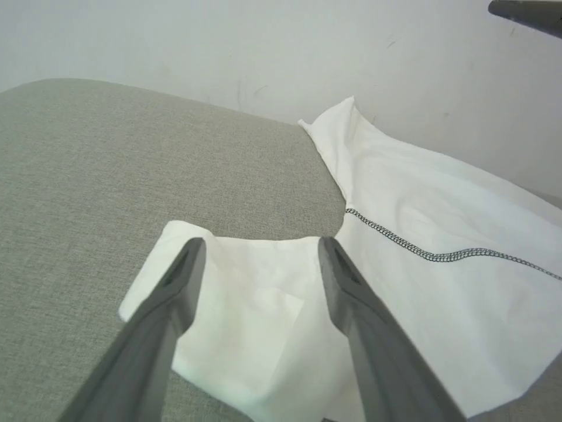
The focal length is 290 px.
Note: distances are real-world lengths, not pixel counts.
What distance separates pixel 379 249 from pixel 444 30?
434 millimetres

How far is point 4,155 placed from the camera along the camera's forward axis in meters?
0.226

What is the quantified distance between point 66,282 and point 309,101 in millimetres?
486

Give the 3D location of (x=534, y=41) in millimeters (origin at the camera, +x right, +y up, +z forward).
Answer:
(415, 277, 453)

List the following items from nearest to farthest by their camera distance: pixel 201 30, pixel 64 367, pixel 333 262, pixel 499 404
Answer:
1. pixel 333 262
2. pixel 64 367
3. pixel 499 404
4. pixel 201 30

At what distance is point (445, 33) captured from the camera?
455mm

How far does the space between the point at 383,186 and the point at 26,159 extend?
32.4 cm

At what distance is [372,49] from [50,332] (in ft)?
1.782

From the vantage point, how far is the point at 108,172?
23.2 centimetres

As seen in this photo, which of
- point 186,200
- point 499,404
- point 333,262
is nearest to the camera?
point 333,262

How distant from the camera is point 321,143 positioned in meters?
0.346

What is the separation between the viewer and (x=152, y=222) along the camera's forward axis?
20.0cm

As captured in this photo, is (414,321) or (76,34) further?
(76,34)

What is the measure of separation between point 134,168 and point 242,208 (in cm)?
10.1

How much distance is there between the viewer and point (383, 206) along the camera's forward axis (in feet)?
0.872

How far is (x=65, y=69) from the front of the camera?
51.6 centimetres

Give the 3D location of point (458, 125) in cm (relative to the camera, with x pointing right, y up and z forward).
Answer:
(34.2, 16.5, 55.6)

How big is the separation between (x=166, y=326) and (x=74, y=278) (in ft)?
0.430

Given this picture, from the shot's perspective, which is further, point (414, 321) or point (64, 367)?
point (414, 321)

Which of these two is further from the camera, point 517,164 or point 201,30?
point 517,164

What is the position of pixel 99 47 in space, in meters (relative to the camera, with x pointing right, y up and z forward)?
(-0.324, 0.293, 0.489)

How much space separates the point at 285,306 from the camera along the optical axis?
165 mm

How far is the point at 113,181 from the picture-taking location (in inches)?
8.83
